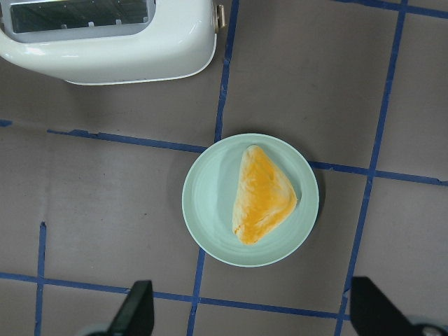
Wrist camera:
Operator: What's the approach distance from the fingertips to the pale green plate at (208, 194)?
Robot: In the gripper's forward direction, the gap from the tips to the pale green plate measures 33 centimeters.
Operator: Work out how far left or right the pale green plate is from the claw.
Robot: To line the gripper up with the pale green plate, it needs to move 4 centimeters to the left.
Operator: With 11 centimeters more along my pointing direction, would I still be short of the toaster?
Robot: yes
Operator: Compute the up-down displacement of the toaster from the gripper's pointing axis in the tool frame.
Robot: Aligning the fingers with the toaster, as seen in the wrist camera, takes a vertical move of 16 centimeters up.
